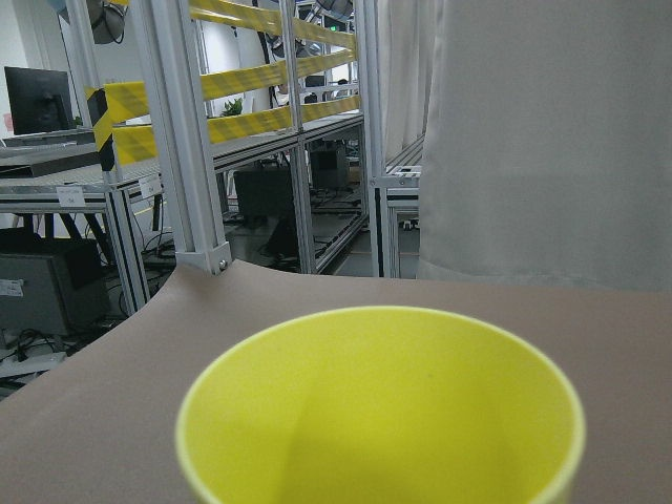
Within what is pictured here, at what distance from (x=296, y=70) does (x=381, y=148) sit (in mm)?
1287

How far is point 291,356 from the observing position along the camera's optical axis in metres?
0.14

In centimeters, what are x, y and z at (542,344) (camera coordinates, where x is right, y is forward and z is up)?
(12.1, 28.5, -5.3)

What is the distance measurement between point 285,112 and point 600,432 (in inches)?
79.85

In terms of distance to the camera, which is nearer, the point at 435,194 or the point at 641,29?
the point at 641,29

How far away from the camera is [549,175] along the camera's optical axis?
869mm

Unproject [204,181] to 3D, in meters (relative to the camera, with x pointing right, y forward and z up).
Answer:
(-0.104, 0.385, 0.058)

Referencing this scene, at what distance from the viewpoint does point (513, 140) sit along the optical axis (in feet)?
2.83

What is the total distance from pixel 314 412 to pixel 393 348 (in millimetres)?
30

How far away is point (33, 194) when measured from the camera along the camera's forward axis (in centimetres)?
124.1

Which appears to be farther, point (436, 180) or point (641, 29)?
point (436, 180)

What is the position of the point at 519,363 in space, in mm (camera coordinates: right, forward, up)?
(45, 119, -27)

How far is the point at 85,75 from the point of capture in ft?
3.69

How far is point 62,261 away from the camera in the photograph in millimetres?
1651

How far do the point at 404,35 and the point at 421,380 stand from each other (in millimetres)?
1153

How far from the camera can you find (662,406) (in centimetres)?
22.5

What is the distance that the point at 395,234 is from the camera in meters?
1.01

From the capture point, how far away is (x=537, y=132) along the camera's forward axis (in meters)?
0.85

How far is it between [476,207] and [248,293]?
2.103ft

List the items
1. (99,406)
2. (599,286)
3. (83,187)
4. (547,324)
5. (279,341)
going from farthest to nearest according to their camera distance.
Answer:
1. (83,187)
2. (599,286)
3. (547,324)
4. (99,406)
5. (279,341)

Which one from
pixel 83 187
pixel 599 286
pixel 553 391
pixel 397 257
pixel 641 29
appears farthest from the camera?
pixel 83 187

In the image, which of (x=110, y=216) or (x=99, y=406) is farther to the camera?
(x=110, y=216)

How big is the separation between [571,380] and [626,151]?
27.34 inches
